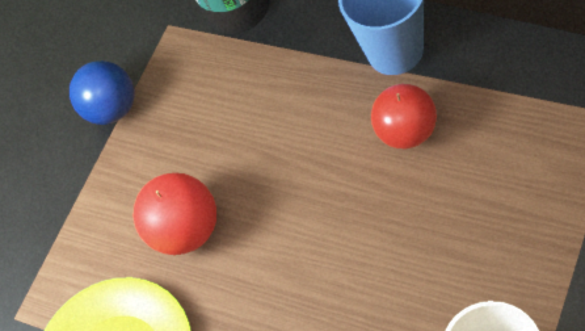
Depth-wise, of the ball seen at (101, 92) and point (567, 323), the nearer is point (567, 323).
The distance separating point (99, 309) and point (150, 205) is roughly 4.8 inches.
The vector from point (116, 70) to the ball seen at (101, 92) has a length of 1.3 inches.
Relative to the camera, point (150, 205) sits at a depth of 34.3 inches.
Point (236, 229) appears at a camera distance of 36.2 inches.
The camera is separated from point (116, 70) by 38.9 inches.
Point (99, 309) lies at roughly 35.6 inches from the camera.
